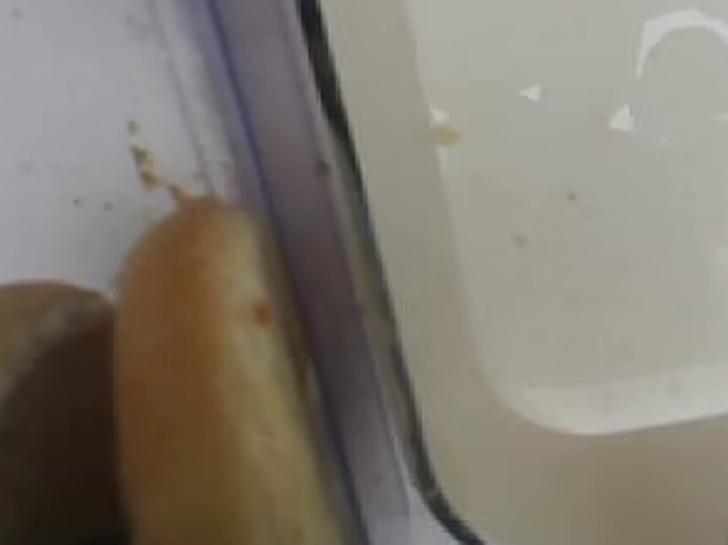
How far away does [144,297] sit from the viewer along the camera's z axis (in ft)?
0.40

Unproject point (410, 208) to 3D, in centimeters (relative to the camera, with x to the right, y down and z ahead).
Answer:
(0.7, -0.9, 16.8)

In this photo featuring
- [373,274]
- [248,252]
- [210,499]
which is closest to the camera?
[210,499]

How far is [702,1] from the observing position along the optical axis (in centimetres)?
15.5

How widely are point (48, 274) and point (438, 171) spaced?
5.9cm

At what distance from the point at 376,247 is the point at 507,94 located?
3.1 centimetres

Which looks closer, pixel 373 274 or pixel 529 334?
pixel 373 274

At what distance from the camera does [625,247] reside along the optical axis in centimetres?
17.2

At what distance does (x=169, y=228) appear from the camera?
0.13m

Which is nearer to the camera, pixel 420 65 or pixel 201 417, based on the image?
pixel 201 417

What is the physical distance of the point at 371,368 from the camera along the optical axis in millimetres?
163

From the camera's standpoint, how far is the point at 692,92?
161mm

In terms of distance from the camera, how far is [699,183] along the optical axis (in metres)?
0.17

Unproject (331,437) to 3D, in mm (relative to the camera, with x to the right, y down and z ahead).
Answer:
(-4, 21, 150)

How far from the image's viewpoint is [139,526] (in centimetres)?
10.7

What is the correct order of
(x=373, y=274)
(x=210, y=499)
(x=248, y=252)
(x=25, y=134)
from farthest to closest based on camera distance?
(x=25, y=134)
(x=373, y=274)
(x=248, y=252)
(x=210, y=499)

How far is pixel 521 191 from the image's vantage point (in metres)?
0.17

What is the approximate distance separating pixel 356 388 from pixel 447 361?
19 mm

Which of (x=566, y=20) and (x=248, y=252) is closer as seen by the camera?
(x=248, y=252)

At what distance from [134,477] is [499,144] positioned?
77mm

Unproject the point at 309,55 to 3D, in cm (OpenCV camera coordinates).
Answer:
(-0.6, -2.4, 13.5)

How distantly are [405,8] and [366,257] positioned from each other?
34mm
